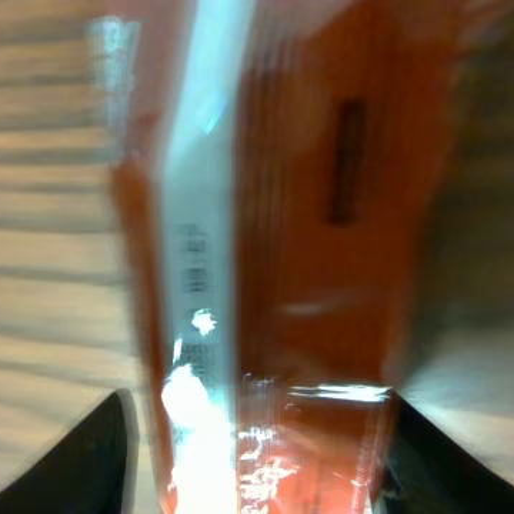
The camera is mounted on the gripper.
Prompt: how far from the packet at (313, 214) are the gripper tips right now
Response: 2.0 inches.

